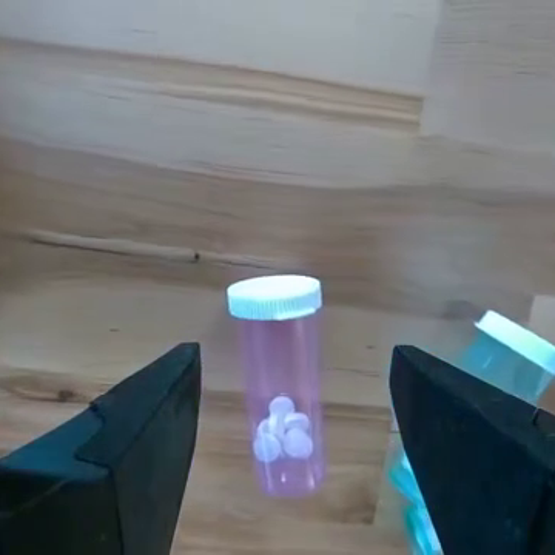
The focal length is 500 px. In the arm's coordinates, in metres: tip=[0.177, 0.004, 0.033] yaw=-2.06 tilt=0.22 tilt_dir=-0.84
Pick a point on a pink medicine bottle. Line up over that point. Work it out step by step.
Pink medicine bottle: at (275, 301)
Spot straight below the gripper: (282, 323)
Offset right in the image ≈ -0.003 m
Offset up in the image ≈ 0.008 m
Image right, in the arm's axes = (cos(yaw), sin(yaw)) = (cos(-2.06), sin(-2.06)) = (-0.470, -0.883)
Image up, in the arm's axes = (-sin(yaw), cos(yaw)) = (0.883, -0.470)
Move = offset right × image right + offset up × image up = -0.003 × (-0.470, -0.883) + 0.008 × (0.883, -0.470) = (0.008, -0.001) m
New position = tip + move = (0.177, 0.004) + (0.008, -0.001) = (0.185, 0.003) m
Length of the move = √(0.008² + (-0.001)²) = 0.008 m
Lined up already (within 0.02 m)? 0.008 < 0.02, so yes
